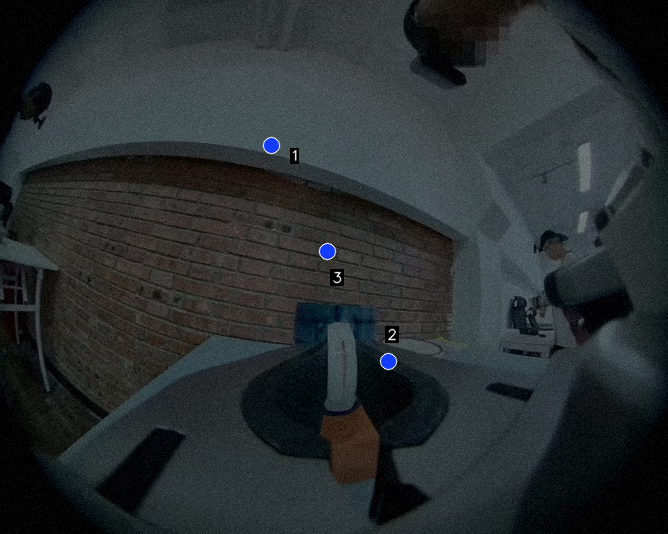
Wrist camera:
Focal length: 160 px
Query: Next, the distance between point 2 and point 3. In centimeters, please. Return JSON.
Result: {"answer_cm": 57.4}
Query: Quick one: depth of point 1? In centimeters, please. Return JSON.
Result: {"answer_cm": 47.8}
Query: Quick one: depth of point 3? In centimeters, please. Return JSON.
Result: {"answer_cm": 63.7}
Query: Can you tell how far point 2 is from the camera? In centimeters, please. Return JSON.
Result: {"answer_cm": 7.7}
